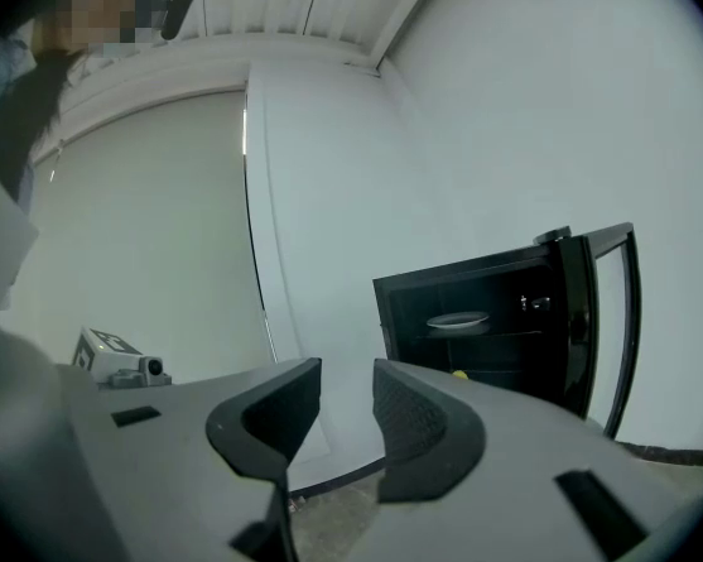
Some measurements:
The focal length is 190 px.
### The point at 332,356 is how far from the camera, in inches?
~31.8 in

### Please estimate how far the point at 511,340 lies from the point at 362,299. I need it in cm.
~60.3 cm

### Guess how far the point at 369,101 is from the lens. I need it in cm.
~99.6 cm

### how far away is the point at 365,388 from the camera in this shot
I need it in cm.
~84.8 cm

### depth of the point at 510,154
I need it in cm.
~59.1 cm

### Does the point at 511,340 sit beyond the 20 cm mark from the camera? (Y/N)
Y

